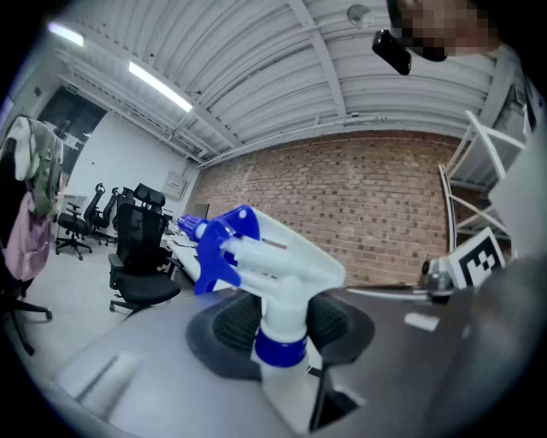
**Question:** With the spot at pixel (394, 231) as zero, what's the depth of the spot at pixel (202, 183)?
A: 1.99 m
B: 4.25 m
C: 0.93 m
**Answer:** A

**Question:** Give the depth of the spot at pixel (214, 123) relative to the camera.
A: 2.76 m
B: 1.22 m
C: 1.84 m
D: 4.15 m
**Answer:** C

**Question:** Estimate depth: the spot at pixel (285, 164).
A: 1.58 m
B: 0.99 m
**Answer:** A

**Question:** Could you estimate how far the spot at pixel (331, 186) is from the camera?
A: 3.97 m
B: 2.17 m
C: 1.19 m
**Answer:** C

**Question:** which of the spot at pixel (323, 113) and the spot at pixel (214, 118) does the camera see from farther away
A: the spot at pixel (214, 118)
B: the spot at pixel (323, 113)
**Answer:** A

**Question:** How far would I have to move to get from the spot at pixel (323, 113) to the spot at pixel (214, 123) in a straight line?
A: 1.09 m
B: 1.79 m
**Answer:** B

